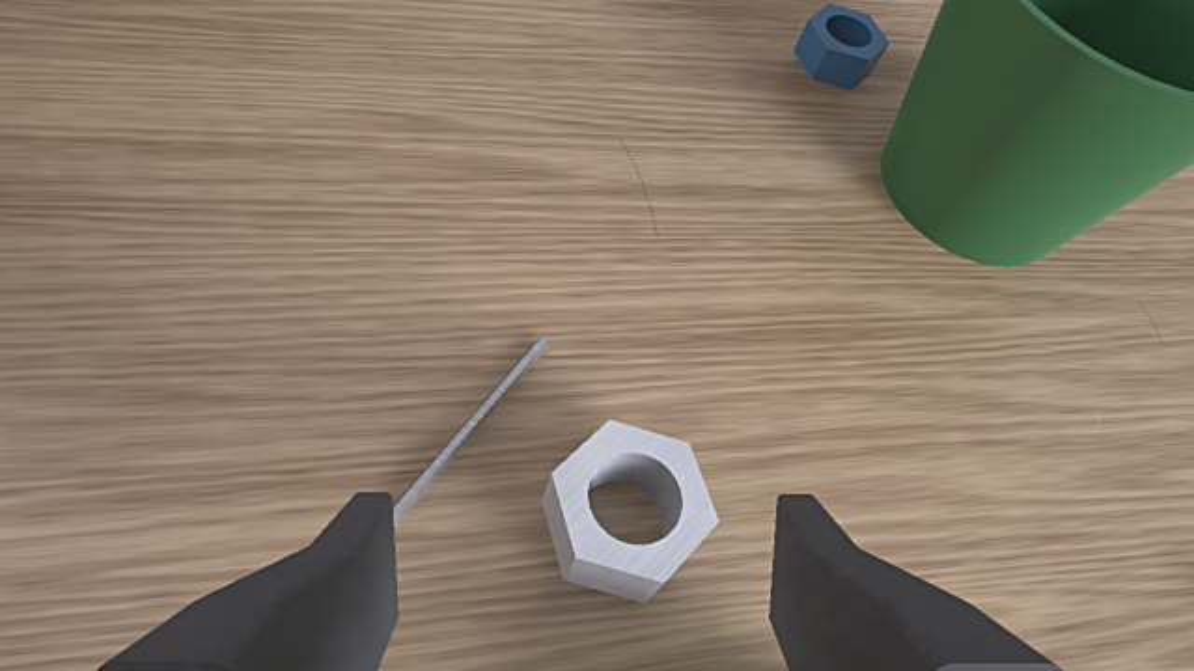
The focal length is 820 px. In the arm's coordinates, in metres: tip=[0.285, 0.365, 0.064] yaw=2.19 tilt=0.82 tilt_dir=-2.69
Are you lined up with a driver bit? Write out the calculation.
Driver bit: pixel (467, 431)
Spot straight below the gripper: (549, 618)
Gap right in the picture ≈ -0.021 m
Gap up in the picture ≈ 0.040 m
Picture right, in the arm's axes = (cos(yaw), sin(yaw)) = (cos(2.19), sin(2.19)) = (-0.580, 0.814)
Picture up, in the arm's axes = (-sin(yaw), cos(yaw)) = (-0.814, -0.580)
Move = gap right · picture right + gap up · picture up = -0.021 · (-0.580, 0.814) + 0.040 · (-0.814, -0.580) = (-0.020, -0.040) m
New position = tip + move = (0.285, 0.365) + (-0.020, -0.040) = (0.265, 0.325) m
Length of the move = √((-0.020)² + (-0.040)²) = 0.045 m
Lined up (within 0.02 m)? 0.045 ≥ 0.02, so no
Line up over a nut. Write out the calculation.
Nut: pixel (642, 470)
Spot straight below the gripper: (549, 618)
Gap right in the picture ≈ 0.019 m
Gap up in the picture ≈ 0.030 m
Picture right, in the arm's axes = (cos(yaw), sin(yaw)) = (cos(2.19), sin(2.19)) = (-0.580, 0.814)
Picture up, in the arm's axes = (-sin(yaw), cos(yaw)) = (-0.814, -0.580)
Move = gap right · picture right + gap up · picture up = 0.019 · (-0.580, 0.814) + 0.030 · (-0.814, -0.580) = (-0.035, -0.002) m
New position = tip + move = (0.285, 0.365) + (-0.035, -0.002) = (0.250, 0.363) m
Length of the move = √((-0.035)² + (-0.002)²) = 0.035 m
Lined up before the move (within 0.02 m)? 0.035 ≥ 0.02, so no
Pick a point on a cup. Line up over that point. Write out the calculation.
Cup: pixel (1040, 122)
Spot straight below the gripper: (549, 618)
Gap right in the picture ≈ 0.111 m
Gap up in the picture ≈ 0.109 m
Picture right, in the arm's axes = (cos(yaw), sin(yaw)) = (cos(2.19), sin(2.19)) = (-0.580, 0.814)
Picture up, in the arm's axes = (-sin(yaw), cos(yaw)) = (-0.814, -0.580)
Move = gap right · picture right + gap up · picture up = 0.111 · (-0.580, 0.814) + 0.109 · (-0.814, -0.580) = (-0.153, 0.027) m
New position = tip + move = (0.285, 0.365) + (-0.153, 0.027) = (0.132, 0.392) m
Length of the move = √((-0.153)² + 0.027²) = 0.155 m
Lined up before the move (within 0.02 m)? 0.155 ≥ 0.02, so no
